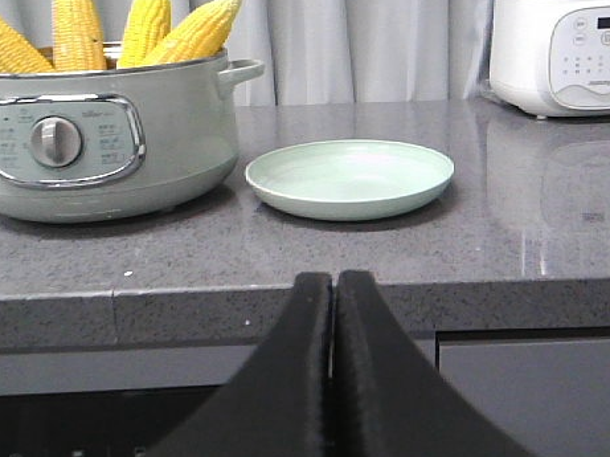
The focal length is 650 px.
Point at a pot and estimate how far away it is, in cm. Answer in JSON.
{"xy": [87, 146], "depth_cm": 53.0}
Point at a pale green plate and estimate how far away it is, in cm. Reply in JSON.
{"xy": [349, 179], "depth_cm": 3.5}
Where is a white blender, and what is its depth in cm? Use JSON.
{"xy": [576, 29], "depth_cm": 84.3}
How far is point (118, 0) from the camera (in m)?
1.03
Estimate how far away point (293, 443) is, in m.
0.07
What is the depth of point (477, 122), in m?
0.92
